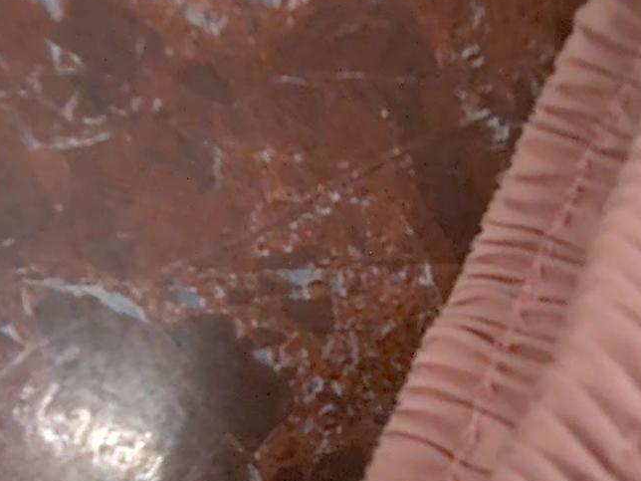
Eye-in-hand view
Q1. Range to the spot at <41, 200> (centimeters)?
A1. approx. 9.8 centimeters

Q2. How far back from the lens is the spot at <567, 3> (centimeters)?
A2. approx. 9.6 centimeters

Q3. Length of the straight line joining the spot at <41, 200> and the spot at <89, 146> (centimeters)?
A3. approx. 1.0 centimeters

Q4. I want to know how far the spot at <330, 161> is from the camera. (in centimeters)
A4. approx. 9.8 centimeters

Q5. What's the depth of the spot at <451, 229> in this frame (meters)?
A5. approx. 0.098 meters

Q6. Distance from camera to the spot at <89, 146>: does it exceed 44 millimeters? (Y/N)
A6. Y

